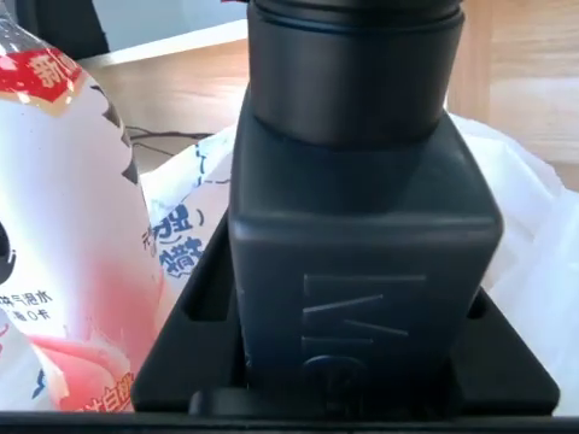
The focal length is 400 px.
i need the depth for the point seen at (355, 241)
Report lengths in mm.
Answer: 52mm
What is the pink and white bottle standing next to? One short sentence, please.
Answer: The bottle is next to a white plastic bag with blue printing on it.
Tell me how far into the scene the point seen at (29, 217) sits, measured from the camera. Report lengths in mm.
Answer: 116mm
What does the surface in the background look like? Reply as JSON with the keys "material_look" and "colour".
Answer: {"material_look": "wood", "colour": "light brown"}
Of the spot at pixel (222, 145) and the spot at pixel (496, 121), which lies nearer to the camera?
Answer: The spot at pixel (222, 145)
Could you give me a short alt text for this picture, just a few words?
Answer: Black gripper beside a pink-and-white bottle
